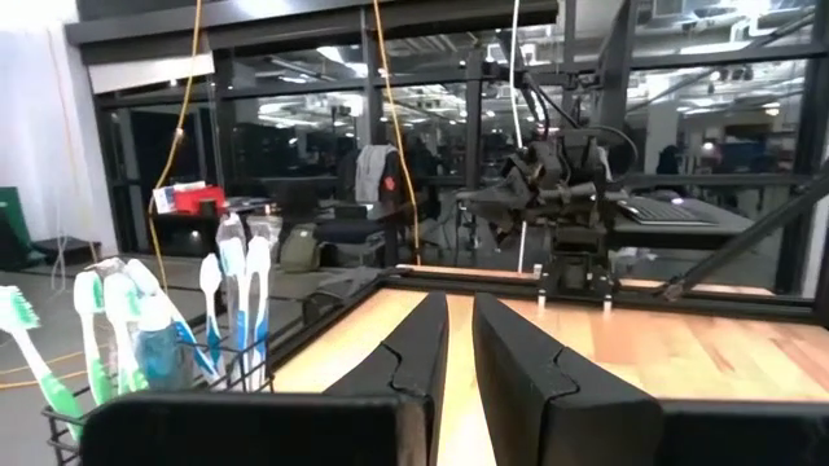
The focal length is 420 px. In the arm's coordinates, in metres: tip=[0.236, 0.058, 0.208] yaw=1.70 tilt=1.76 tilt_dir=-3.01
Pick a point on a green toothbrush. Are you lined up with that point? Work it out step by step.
Green toothbrush: pixel (18, 317)
Going straight down, the gripper lands: below the picture
Offset right in the picture: about -0.273 m
Offset up in the picture: about 0.153 m
Picture right, in the arm's axes = (cos(yaw), sin(yaw)) = (cos(1.70), sin(1.70)) = (-0.129, 0.992)
Picture up, in the arm's axes = (-sin(yaw), cos(yaw)) = (-0.992, -0.129)
Move = offset right * picture right + offset up * picture up = -0.273 * (-0.129, 0.992) + 0.153 * (-0.992, -0.129) = (-0.117, -0.291) m
Goal = tip + move = (0.236, 0.058) + (-0.117, -0.291) = (0.119, -0.233) m
Length of the move = sqrt((-0.117)^2 + (-0.291)^2) = 0.314 m
Lined up (within 0.02 m)? 0.314 >= 0.02, so no
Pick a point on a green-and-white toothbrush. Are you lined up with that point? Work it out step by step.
Green-and-white toothbrush: pixel (87, 297)
Going straight down, the gripper lands: below the picture
Offset right in the picture: about -0.249 m
Offset up in the picture: about 0.182 m
Picture right, in the arm's axes = (cos(yaw), sin(yaw)) = (cos(1.70), sin(1.70)) = (-0.129, 0.992)
Picture up, in the arm's axes = (-sin(yaw), cos(yaw)) = (-0.992, -0.129)
Move = offset right * picture right + offset up * picture up = -0.249 * (-0.129, 0.992) + 0.182 * (-0.992, -0.129) = (-0.148, -0.270) m
Goal = tip + move = (0.236, 0.058) + (-0.148, -0.270) = (0.088, -0.212) m
Length of the move = sqrt((-0.148)^2 + (-0.270)^2) = 0.308 m
Lined up (within 0.02 m)? 0.308 >= 0.02, so no
